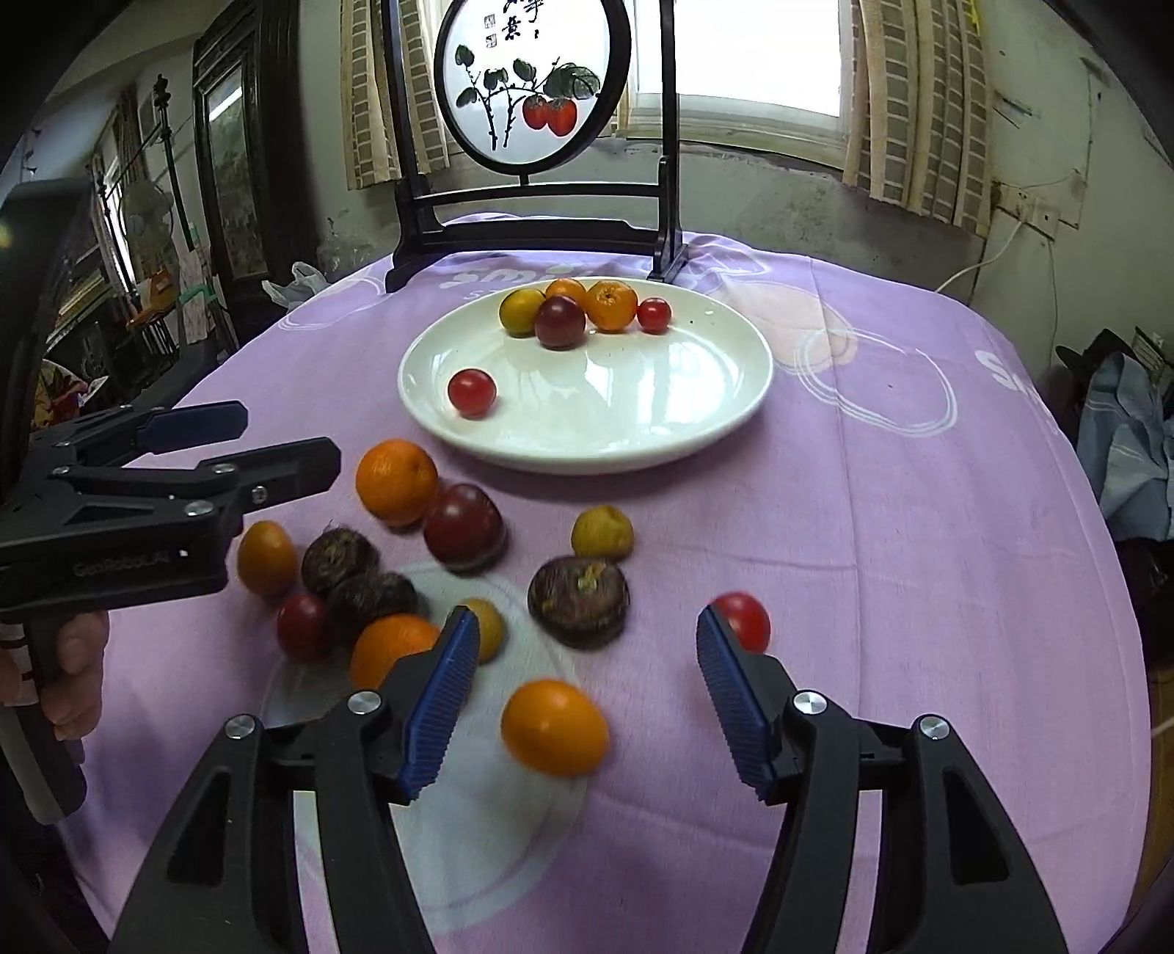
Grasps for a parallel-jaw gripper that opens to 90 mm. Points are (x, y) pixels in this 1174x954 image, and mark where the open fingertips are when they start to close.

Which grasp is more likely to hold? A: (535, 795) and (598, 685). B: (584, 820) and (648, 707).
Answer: A

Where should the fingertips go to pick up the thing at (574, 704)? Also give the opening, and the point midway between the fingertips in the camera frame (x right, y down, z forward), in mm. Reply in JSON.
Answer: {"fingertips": [[489, 771], [621, 699]], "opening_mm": 57, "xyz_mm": [-12, 87, 149]}

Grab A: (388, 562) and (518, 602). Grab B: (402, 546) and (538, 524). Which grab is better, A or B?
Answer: B

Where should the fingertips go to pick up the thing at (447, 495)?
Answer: [[404, 550], [535, 528]]

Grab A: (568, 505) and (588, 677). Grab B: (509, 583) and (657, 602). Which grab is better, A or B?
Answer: B

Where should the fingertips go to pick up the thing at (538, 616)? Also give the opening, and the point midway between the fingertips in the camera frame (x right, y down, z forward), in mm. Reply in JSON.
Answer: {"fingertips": [[520, 566], [656, 587]], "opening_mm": 62, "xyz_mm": [-1, 34, 197]}

